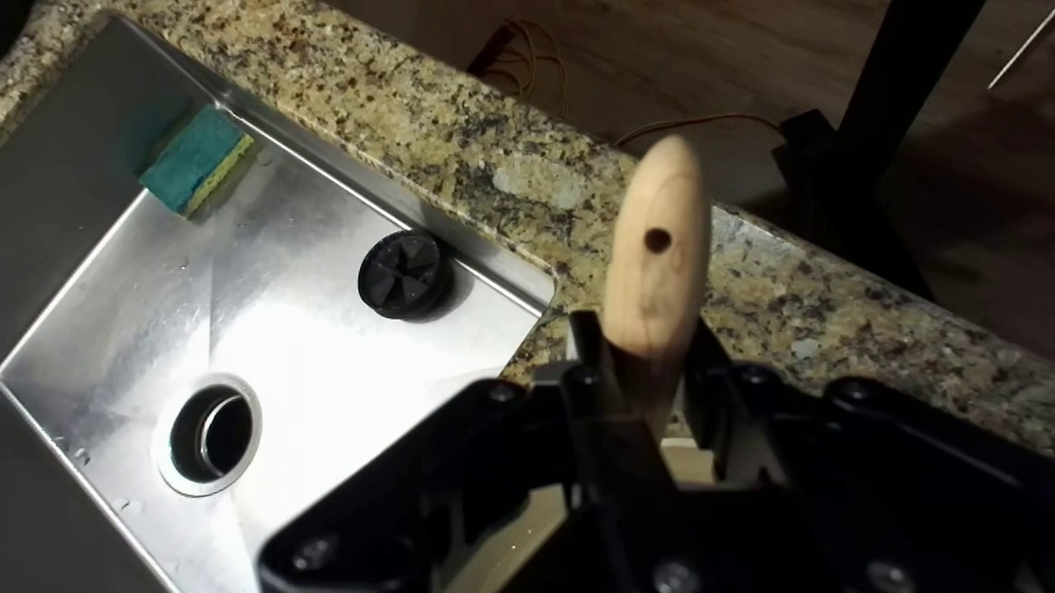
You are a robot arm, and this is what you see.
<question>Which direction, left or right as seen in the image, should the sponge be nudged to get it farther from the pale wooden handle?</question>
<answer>left</answer>
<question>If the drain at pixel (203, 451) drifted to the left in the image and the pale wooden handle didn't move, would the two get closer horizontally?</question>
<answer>no</answer>
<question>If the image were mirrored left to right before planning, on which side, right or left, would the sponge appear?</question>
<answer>right</answer>
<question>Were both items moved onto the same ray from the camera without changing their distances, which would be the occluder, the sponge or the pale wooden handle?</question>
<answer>the pale wooden handle</answer>
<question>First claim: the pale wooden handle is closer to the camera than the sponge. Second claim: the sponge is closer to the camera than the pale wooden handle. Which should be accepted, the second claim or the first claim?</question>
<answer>the first claim</answer>
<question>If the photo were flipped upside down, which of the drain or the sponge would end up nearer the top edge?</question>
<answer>the drain</answer>
